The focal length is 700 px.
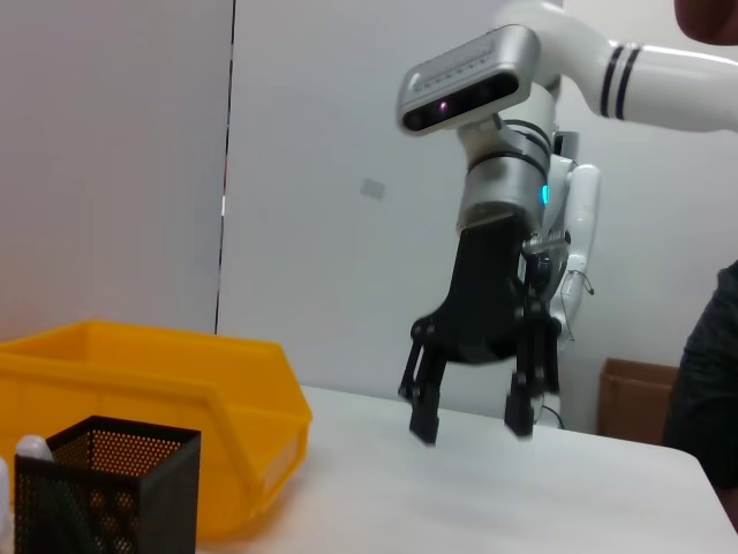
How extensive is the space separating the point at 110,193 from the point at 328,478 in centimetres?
34.1

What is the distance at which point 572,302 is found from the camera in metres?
2.207

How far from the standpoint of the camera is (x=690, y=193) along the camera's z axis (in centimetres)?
269.7

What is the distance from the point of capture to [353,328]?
2.941 feet

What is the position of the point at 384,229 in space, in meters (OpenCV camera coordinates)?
(0.029, -0.064, 0.873)

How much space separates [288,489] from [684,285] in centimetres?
253.3

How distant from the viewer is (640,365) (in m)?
2.784

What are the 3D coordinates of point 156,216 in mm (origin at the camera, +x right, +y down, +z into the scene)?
(-224, -70, 770)

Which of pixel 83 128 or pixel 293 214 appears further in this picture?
pixel 293 214

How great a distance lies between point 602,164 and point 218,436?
2547 millimetres

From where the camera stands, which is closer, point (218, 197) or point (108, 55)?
point (108, 55)

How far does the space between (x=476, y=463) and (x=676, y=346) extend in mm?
2384

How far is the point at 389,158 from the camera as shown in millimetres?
862

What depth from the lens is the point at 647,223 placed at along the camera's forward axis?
2746 millimetres

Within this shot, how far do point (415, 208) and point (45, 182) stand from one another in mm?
426

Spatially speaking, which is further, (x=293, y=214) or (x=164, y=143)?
(x=293, y=214)

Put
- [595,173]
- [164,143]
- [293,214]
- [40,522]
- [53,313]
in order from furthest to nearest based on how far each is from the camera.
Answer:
[595,173]
[293,214]
[164,143]
[53,313]
[40,522]

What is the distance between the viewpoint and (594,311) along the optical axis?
2.841m

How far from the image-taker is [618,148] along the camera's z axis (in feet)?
8.913

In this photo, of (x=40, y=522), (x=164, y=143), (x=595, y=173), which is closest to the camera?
(x=40, y=522)

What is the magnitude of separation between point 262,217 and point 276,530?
470 millimetres

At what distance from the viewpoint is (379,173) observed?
0.867 meters

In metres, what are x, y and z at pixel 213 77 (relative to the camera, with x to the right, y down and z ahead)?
(-0.179, -0.246, 0.859)
